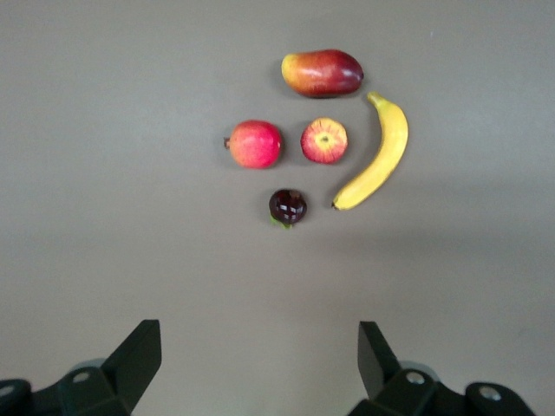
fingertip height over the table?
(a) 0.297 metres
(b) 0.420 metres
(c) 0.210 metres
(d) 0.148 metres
b
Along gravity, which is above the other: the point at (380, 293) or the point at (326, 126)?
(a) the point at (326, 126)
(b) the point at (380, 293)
a
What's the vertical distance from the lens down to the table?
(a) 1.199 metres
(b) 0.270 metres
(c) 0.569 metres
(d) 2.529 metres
c
